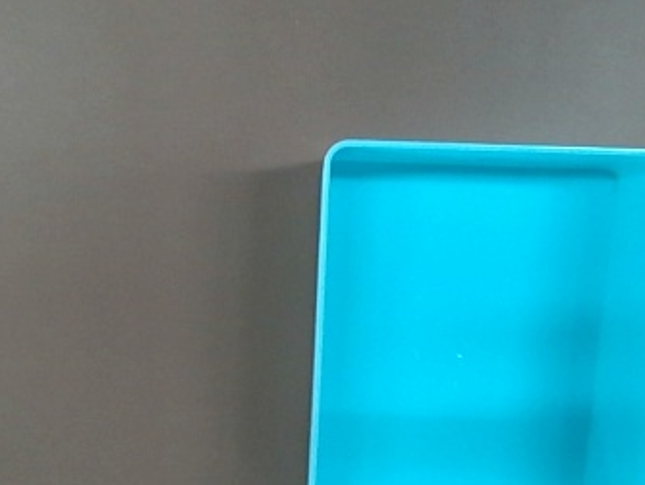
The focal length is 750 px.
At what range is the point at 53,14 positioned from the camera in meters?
0.531

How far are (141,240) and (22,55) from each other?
16.0cm

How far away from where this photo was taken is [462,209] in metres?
0.577

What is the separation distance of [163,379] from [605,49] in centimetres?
41.0

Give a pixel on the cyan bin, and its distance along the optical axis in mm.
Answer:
(356, 383), 583 mm

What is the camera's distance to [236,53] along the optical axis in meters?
0.548

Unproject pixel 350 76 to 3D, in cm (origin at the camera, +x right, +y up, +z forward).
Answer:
(1.9, 12.0, 55.8)

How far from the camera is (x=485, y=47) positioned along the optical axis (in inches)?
22.29

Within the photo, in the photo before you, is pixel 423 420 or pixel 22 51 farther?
pixel 423 420

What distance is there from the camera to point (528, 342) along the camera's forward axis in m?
0.594

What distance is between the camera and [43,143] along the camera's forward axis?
539mm

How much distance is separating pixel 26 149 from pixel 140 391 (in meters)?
0.202

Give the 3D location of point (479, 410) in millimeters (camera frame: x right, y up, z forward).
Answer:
(123, -133, 596)

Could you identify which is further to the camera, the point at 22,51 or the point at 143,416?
the point at 143,416

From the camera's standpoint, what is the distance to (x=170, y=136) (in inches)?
21.61

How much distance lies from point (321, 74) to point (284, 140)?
0.177 feet

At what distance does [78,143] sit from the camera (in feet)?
1.779
